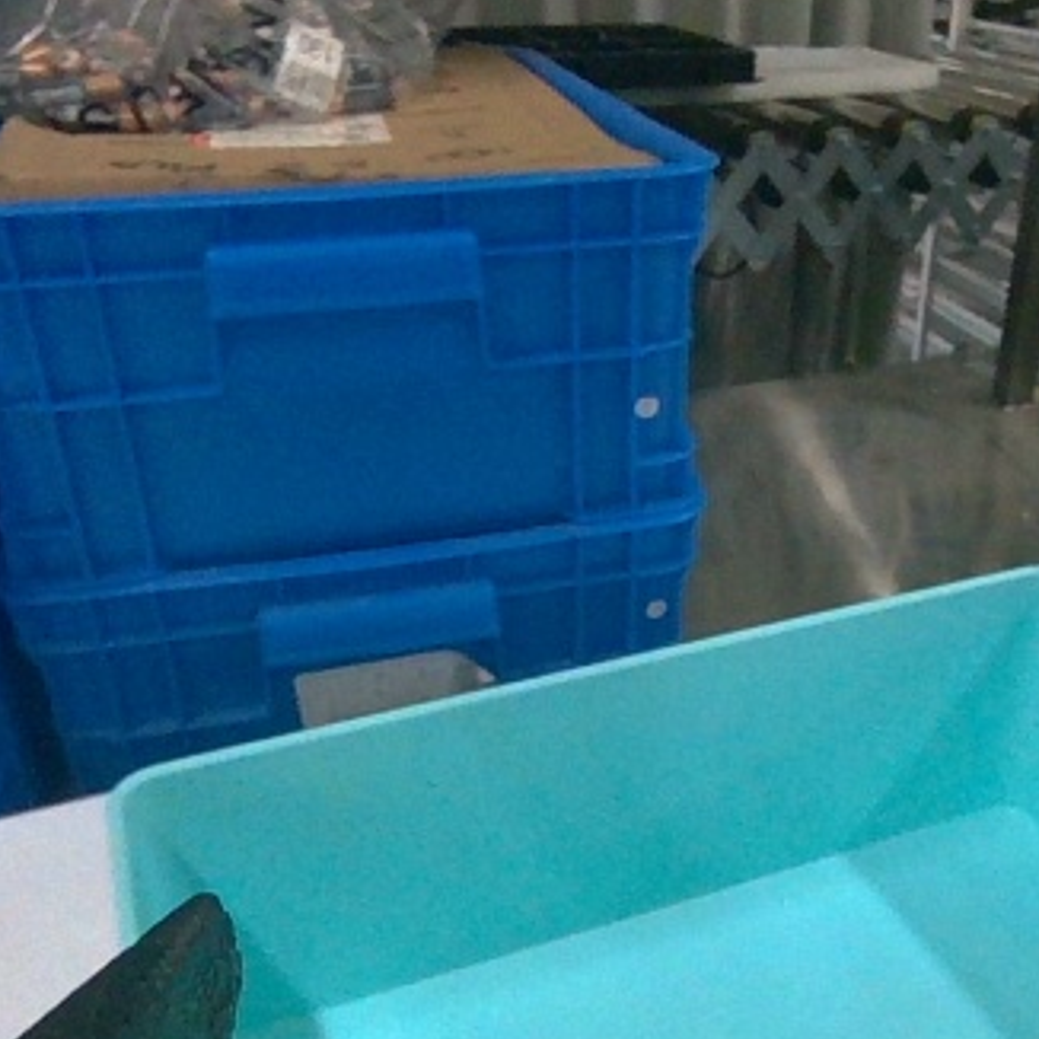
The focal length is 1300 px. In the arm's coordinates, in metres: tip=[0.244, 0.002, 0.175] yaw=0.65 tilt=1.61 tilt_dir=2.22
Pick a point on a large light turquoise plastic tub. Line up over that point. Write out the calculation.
Large light turquoise plastic tub: pixel (846, 932)
Spot straight below the gripper: below the image
Error right in the image ≈ 0.055 m
Error up in the image ≈ 0.257 m
Image right, in the arm's axes = (cos(yaw), sin(yaw)) = (cos(0.65), sin(0.65)) = (0.796, 0.605)
Image up, in the arm's axes = (-sin(yaw), cos(yaw)) = (-0.605, 0.796)
Move = error right * image right + error up * image up = 0.055 * (0.796, 0.605) + 0.257 * (-0.605, 0.796) = (-0.112, 0.238) m
New position = tip + move = (0.244, 0.002) + (-0.112, 0.238) = (0.132, 0.240) m
Length of the move = sqrt((-0.112)^2 + 0.238^2) = 0.263 m
Lined up already (within 0.02 m)? 0.263 >= 0.02, so no
